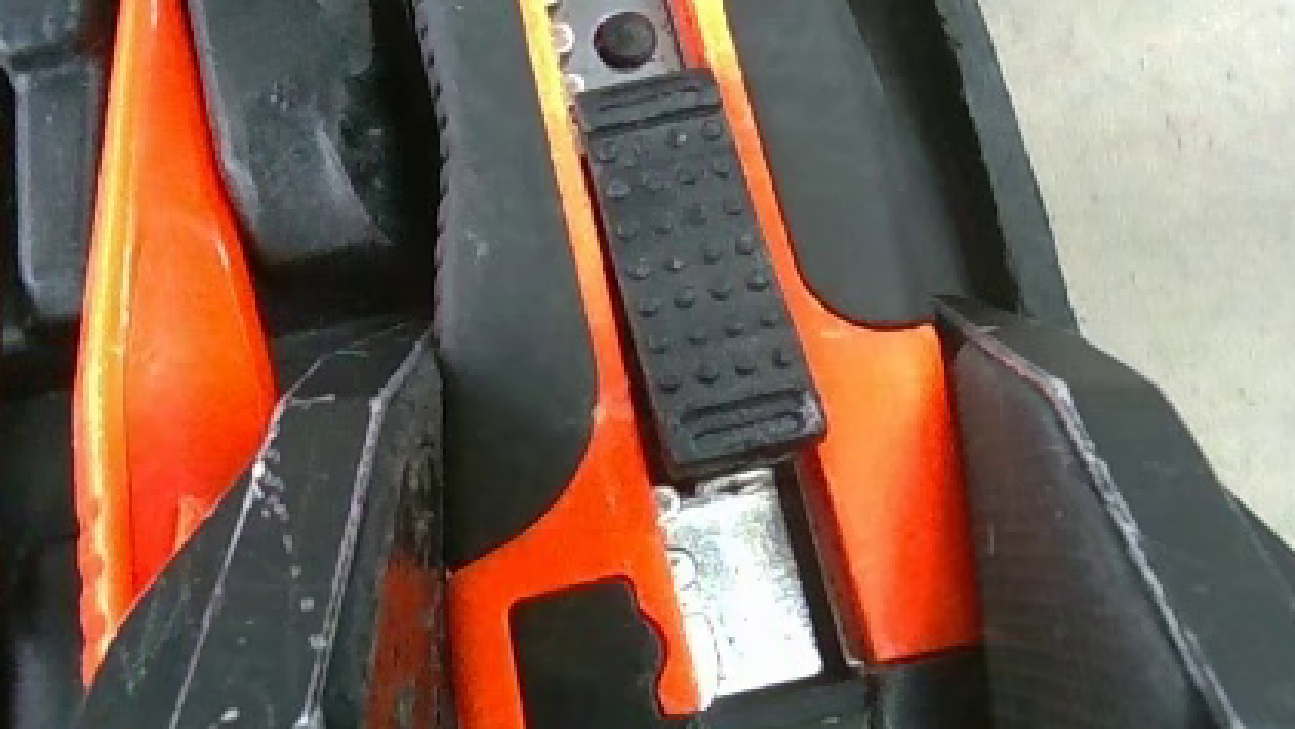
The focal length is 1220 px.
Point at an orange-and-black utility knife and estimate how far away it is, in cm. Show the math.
Position in the image: (607, 139)
Edge pixels: (438, 298), (910, 258)
Size in the image = sqrt((910 - 438)^2 + (298 - 258)^2) = 474 px
Physical size: about 3.5 cm
Depth = focal length * physical size / size in the image = 1220 * 3.5 / 474 = 9.0 cm
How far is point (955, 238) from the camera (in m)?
0.110
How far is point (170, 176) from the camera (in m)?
0.116
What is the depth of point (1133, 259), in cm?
12.5
